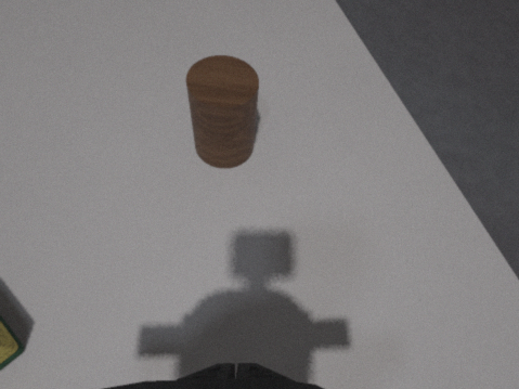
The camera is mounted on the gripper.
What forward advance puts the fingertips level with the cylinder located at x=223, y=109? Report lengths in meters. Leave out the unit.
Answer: 0.106
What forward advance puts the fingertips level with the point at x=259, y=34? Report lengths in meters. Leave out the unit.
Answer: 0.240
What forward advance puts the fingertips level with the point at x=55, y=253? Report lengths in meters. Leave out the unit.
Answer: 0.113
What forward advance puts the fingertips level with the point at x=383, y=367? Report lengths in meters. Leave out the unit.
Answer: 0.092
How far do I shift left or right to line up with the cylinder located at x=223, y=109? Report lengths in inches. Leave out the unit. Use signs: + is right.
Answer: -0.6
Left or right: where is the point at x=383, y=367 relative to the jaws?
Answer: right
